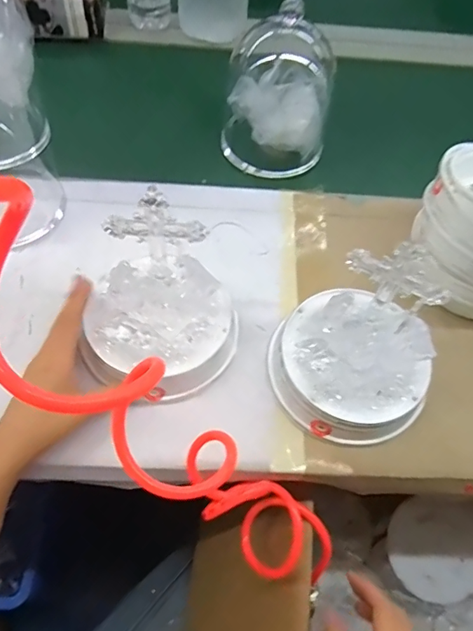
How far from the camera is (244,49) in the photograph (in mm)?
539

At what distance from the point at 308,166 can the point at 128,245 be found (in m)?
0.257

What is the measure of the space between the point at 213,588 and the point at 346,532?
0.296m

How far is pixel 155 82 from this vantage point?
743 mm

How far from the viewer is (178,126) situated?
746mm

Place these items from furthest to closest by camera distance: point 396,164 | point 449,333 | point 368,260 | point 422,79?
point 396,164
point 422,79
point 449,333
point 368,260

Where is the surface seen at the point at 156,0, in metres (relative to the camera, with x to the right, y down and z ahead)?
(-0.119, -0.467, 0.730)

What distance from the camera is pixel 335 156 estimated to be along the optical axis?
100.3 centimetres

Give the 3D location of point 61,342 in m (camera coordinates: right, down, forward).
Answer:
(-0.150, 0.023, 0.414)

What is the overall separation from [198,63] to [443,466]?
0.647 m

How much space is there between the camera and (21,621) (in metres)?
0.959

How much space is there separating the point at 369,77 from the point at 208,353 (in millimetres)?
715

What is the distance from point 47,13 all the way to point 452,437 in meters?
0.745

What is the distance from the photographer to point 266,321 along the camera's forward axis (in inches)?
19.46

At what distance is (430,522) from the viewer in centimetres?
62.8

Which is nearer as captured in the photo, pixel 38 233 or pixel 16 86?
pixel 16 86

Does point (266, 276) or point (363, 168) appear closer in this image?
point (266, 276)

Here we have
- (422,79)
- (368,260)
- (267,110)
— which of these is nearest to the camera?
(368,260)

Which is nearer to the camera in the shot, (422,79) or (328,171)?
(422,79)

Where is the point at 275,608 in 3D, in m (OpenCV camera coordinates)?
(0.035, 0.266, 0.429)

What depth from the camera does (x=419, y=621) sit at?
2.173 ft

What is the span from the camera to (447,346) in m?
0.500

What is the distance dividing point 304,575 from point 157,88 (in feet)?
2.250
